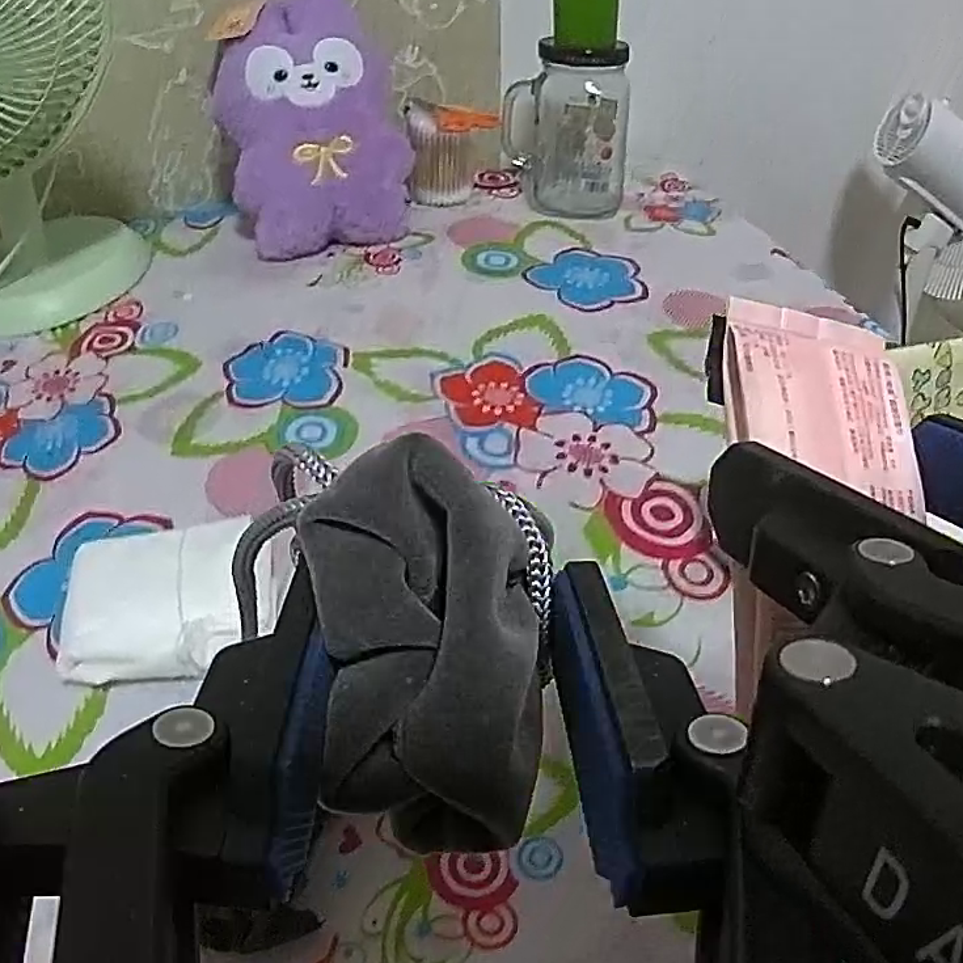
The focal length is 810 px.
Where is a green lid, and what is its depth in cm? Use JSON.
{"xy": [586, 17], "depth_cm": 56.9}
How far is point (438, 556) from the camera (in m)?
0.102
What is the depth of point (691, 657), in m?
0.294
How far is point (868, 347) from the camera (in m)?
0.148
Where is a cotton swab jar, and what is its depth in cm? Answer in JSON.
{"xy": [443, 156], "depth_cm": 65.1}
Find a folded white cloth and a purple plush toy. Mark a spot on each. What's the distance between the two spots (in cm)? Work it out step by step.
Folded white cloth: at (159, 608), depth ≈ 28.9 cm
Purple plush toy: at (309, 123), depth ≈ 57.3 cm
Difference across the image ≈ 27.4 cm
Depth difference = 57.3 - 28.9 = 28.4 cm
Straight-line distance = √(difference across the image² + depth difference²) = √(27.4² + 28.4²) = 39.5 cm
